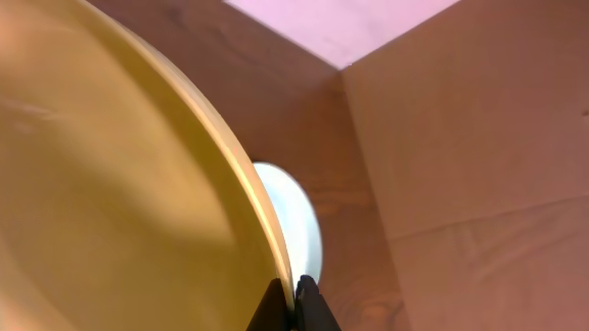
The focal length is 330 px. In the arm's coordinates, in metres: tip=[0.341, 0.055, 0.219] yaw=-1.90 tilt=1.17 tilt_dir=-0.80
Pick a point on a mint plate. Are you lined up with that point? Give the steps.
Mint plate: at (297, 225)
Where the gripper would land if lowered straight down: (204, 317)
Error right in the image: about 0.255 m
Error up in the image: about 0.170 m
Image right, in the arm's axes = (cos(yaw), sin(yaw)) = (cos(-1.90), sin(-1.90)) = (-0.323, -0.946)
Image up, in the arm's axes = (-sin(yaw), cos(yaw)) = (0.946, -0.323)
Move = error right * image right + error up * image up = 0.255 * (-0.323, -0.946) + 0.170 * (0.946, -0.323) = (0.078, -0.296) m
Goal = tip + move = (0.341, 0.055) + (0.078, -0.296) = (0.419, -0.241) m
Length of the move = sqrt(0.078^2 + (-0.296)^2) = 0.306 m
Lined up (within 0.02 m)? 0.306 >= 0.02, so no
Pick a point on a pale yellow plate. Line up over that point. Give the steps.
Pale yellow plate: at (91, 204)
Where the gripper would land if lowered straight down: (204, 317)
Error right in the image: about -0.042 m
Error up in the image: about 0.035 m
Image right, in the arm's axes = (cos(yaw), sin(yaw)) = (cos(-1.90), sin(-1.90)) = (-0.323, -0.946)
Image up, in the arm's axes = (-sin(yaw), cos(yaw)) = (0.946, -0.323)
Move = error right * image right + error up * image up = -0.042 * (-0.323, -0.946) + 0.035 * (0.946, -0.323) = (0.047, 0.028) m
Goal = tip + move = (0.341, 0.055) + (0.047, 0.028) = (0.388, 0.083) m
Length of the move = sqrt(0.047^2 + 0.028^2) = 0.055 m
Lined up before moving (within 0.02 m)? 0.055 >= 0.02, so no
